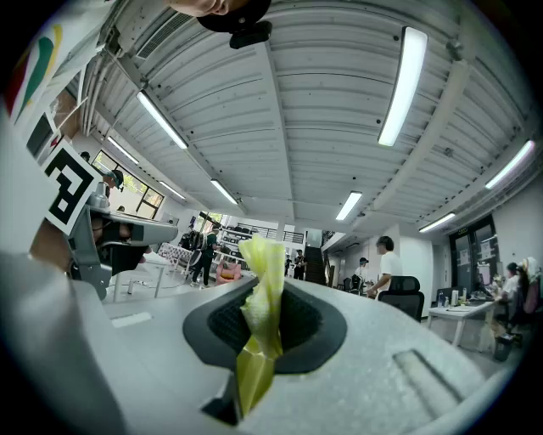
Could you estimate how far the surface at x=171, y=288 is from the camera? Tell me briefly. Roughly 2.04 meters from the viewpoint.
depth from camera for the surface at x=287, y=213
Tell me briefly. About 4.36 meters.
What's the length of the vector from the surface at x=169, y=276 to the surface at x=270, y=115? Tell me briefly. Close to 4.06 meters.
